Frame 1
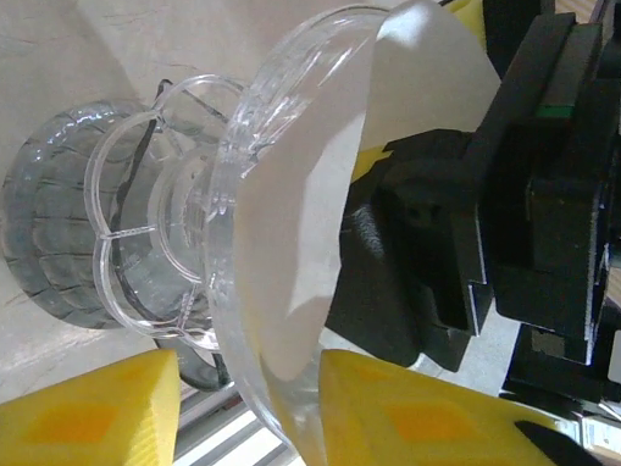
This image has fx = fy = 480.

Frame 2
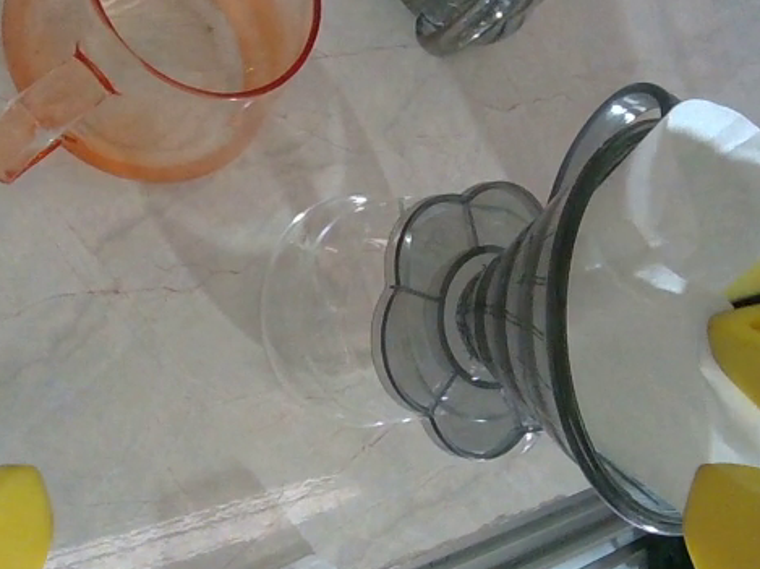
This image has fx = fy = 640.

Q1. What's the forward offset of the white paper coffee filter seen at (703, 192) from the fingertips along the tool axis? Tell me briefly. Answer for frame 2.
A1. About 7.8 centimetres.

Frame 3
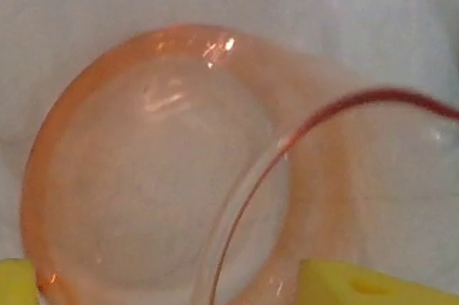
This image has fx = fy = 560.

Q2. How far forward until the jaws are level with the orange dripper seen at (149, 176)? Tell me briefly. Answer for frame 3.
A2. Something like 7.8 centimetres.

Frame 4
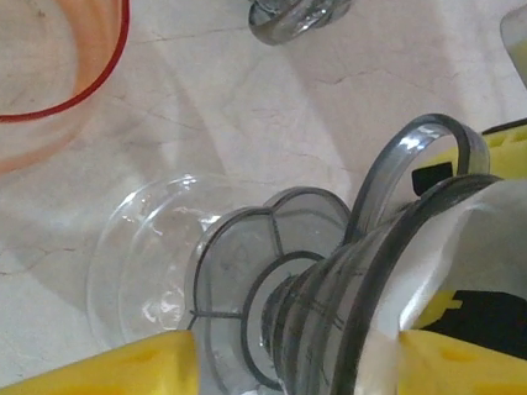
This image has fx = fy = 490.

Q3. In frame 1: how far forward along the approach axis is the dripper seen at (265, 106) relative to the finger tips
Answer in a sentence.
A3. That'd be 2.0 centimetres.

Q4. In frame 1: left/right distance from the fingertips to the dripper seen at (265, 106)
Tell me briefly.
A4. About 0.3 centimetres to the right, I think.

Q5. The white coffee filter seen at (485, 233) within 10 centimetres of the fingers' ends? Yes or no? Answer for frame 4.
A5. Yes

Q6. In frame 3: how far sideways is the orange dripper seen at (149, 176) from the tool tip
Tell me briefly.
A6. 0.5 centimetres to the left or so.

